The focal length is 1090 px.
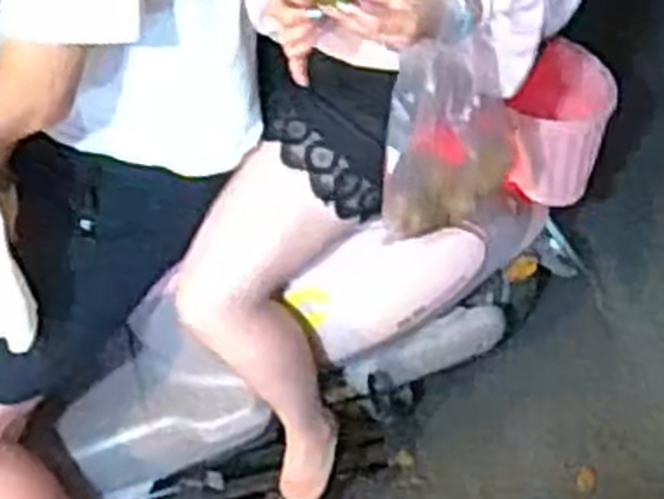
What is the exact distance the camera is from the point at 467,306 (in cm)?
191.0

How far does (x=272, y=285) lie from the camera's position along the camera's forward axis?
5.060 feet

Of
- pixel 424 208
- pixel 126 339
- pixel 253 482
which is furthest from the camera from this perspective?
pixel 253 482

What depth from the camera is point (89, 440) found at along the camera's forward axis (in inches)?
70.03

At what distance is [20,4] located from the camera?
1.228 meters

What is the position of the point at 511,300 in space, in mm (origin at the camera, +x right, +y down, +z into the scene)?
(331, 94, 1982)

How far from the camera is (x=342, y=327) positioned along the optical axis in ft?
5.935

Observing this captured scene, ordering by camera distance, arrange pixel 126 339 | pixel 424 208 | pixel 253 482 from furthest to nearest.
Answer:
pixel 253 482 > pixel 126 339 > pixel 424 208

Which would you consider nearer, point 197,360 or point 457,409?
point 197,360

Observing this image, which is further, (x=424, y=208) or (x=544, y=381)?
(x=544, y=381)

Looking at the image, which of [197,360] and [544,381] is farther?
[544,381]

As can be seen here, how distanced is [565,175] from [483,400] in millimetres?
450

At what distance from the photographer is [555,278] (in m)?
2.003

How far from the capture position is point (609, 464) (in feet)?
6.411

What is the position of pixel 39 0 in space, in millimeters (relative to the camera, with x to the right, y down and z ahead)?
(-313, -269, 1223)

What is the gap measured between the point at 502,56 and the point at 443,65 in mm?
83

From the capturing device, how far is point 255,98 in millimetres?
1456

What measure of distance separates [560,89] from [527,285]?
1.228 feet

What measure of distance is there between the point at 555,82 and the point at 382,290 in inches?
18.25

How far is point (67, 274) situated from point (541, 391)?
0.936 metres

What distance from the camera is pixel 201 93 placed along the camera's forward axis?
1.392 m

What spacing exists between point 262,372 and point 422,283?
12.14 inches

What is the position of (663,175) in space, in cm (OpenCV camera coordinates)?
(69.9, -15.6, 223.6)
